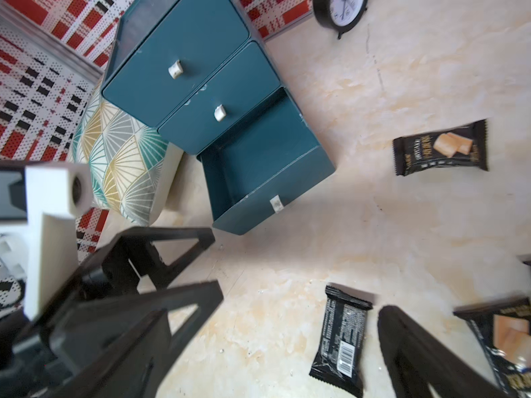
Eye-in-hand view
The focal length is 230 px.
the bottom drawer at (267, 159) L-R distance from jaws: 8 mm left
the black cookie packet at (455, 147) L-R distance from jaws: 192 mm right
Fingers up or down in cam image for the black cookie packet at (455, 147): Up
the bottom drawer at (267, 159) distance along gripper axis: 318 mm
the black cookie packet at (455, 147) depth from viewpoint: 235 mm
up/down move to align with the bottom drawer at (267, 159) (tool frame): 33 mm down
